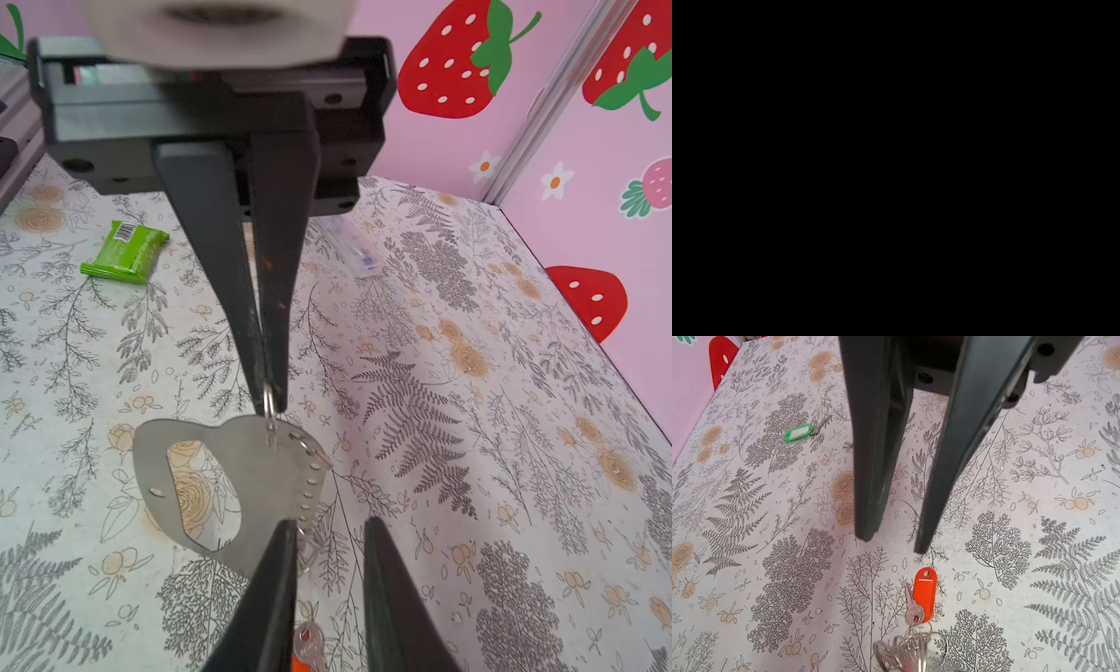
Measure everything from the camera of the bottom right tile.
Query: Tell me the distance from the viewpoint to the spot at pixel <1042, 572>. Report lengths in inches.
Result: It's 9.3 inches away.
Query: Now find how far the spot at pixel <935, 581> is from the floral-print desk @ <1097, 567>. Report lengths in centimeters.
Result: Around 14.0 centimeters, point to point.
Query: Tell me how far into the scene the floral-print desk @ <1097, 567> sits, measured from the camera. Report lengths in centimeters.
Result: Estimated at 22.2 centimeters.
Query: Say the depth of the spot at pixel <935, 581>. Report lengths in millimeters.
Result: I'd estimate 262 millimeters.
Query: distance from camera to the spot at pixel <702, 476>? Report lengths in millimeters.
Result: About 472 millimeters.
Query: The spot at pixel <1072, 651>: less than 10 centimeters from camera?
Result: No
